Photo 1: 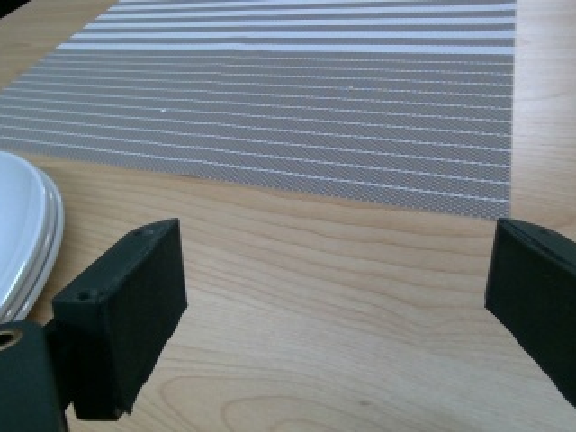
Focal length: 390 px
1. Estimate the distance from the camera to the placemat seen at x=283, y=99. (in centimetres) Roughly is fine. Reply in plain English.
Depth: 28 cm.
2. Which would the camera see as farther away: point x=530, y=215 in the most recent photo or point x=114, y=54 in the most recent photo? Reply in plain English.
Point x=114, y=54 in the most recent photo is deeper.
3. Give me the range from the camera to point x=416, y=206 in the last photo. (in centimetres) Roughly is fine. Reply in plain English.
20 cm.
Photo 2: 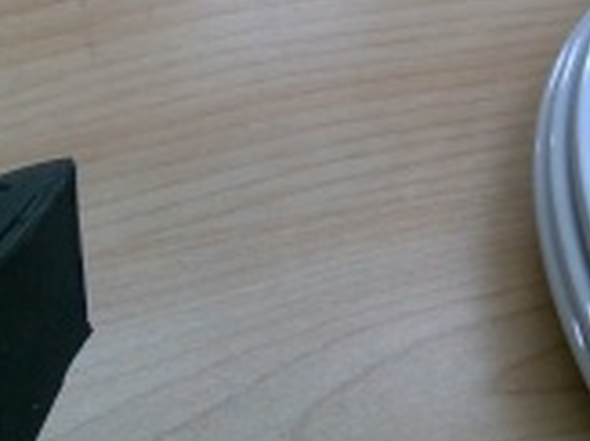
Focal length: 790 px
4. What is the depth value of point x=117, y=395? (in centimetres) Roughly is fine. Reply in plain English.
Estimated at 14 cm.
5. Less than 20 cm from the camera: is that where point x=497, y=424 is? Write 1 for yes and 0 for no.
1
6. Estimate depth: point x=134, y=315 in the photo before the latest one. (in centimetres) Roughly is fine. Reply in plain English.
Depth: 7 cm.
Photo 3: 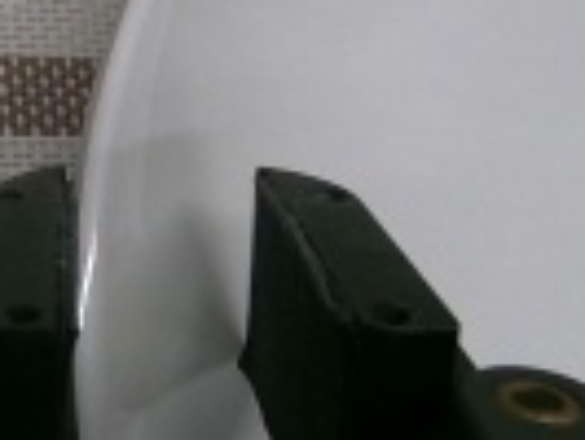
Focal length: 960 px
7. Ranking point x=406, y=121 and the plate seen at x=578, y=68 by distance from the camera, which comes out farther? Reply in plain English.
The more distant is the plate seen at x=578, y=68.
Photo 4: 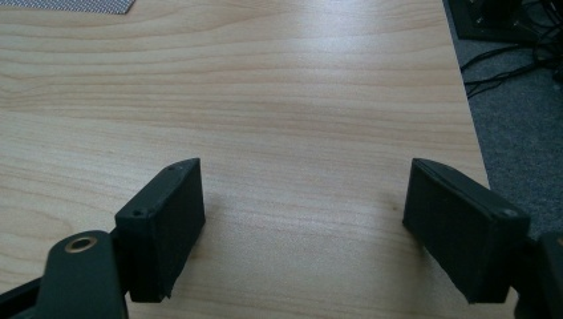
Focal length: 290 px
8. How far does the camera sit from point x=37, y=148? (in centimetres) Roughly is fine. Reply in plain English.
I'd estimate 12 cm.
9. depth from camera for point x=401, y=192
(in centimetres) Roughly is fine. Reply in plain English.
Estimated at 11 cm.
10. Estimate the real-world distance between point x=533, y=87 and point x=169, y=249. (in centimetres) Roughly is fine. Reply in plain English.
About 147 cm, straight-line.
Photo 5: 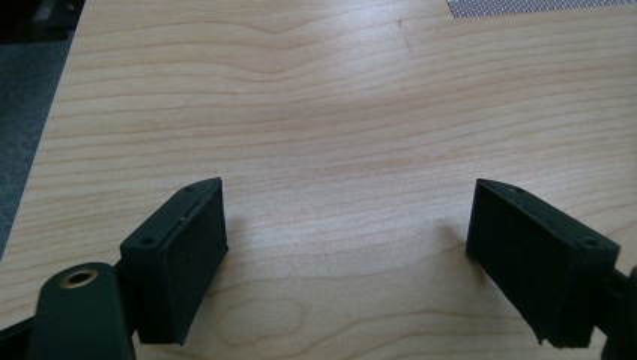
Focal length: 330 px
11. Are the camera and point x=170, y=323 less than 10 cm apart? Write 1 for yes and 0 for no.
1
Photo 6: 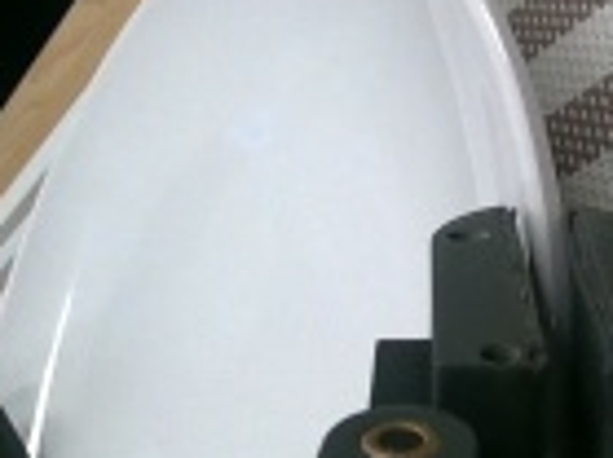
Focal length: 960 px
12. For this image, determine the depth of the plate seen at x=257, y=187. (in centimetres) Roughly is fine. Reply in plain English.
19 cm, roughly.
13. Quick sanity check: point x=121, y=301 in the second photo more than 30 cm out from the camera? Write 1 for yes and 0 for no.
0
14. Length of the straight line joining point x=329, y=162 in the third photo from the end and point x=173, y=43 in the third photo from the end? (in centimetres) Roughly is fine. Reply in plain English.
Roughly 10 cm.
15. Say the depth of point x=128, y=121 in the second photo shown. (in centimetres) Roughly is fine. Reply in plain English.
It's about 18 cm away.
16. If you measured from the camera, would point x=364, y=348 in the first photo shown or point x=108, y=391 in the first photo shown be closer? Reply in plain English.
Point x=108, y=391 in the first photo shown is nearer.
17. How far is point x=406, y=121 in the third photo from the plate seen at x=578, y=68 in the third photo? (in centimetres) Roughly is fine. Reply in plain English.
roughly 4 cm
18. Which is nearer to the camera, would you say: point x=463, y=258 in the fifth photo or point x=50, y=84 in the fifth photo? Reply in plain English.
That would be point x=463, y=258 in the fifth photo.
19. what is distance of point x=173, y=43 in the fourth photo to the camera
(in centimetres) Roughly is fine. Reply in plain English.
Looks like 15 cm.
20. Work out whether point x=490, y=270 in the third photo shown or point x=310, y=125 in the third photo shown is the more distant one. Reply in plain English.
It would be point x=490, y=270 in the third photo shown.
